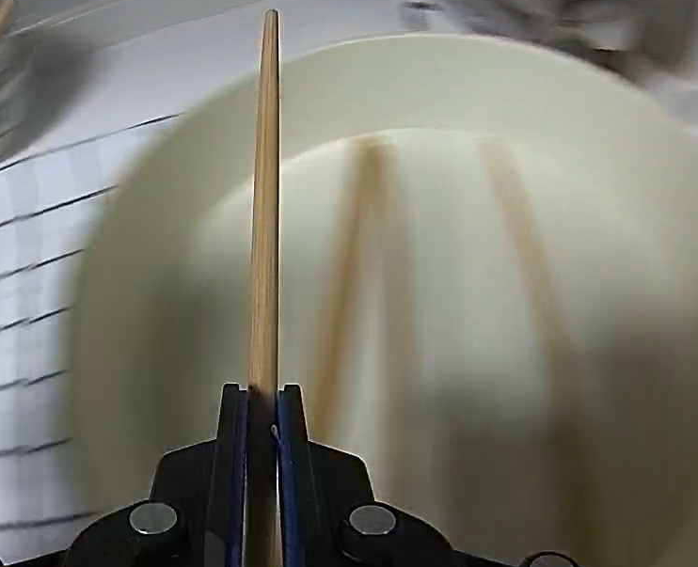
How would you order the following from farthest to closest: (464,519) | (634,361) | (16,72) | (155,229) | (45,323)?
(16,72)
(45,323)
(155,229)
(634,361)
(464,519)

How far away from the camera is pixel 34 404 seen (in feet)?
0.86

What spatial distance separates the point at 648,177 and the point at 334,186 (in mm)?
166

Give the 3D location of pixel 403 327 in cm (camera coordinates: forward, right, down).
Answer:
(25.3, 2.4, 1.9)

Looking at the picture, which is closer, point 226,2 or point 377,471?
point 377,471

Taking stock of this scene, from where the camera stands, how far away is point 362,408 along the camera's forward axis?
233 mm

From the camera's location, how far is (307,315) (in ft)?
0.85

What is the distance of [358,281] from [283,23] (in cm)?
28.3

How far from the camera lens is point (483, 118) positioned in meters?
0.31

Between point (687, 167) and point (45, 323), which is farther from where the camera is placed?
point (45, 323)

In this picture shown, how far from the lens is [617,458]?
0.700 feet

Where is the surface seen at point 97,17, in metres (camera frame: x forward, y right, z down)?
(0.424, -0.208, -0.230)

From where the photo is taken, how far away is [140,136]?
1.086ft

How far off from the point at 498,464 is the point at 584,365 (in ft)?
0.20

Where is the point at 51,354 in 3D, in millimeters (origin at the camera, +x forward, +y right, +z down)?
(279, -158, 39)

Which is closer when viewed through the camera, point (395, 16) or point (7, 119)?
point (7, 119)

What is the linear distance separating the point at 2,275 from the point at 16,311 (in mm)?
33

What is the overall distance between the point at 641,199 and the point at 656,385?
0.325 ft

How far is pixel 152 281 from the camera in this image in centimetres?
26.4

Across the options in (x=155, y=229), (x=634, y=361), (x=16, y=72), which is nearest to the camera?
(x=634, y=361)

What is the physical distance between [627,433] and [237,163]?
22.8cm

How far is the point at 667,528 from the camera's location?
0.636ft

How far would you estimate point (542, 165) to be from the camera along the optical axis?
0.983 feet
